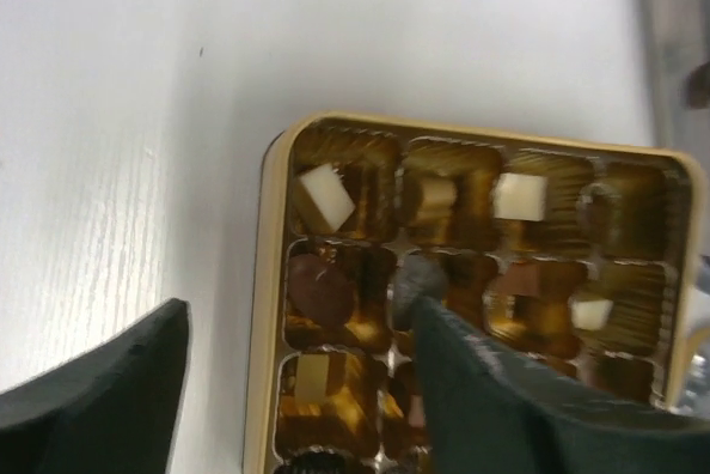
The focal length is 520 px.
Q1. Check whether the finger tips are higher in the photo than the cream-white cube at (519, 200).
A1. No.

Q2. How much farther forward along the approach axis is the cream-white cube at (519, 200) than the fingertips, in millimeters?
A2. 77 mm or so.

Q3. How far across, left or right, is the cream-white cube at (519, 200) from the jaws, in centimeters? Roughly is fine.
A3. I'd say 10 cm to the right.

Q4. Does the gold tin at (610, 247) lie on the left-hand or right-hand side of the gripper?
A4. Going by the photo, right.

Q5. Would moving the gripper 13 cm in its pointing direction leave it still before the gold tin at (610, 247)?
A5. No

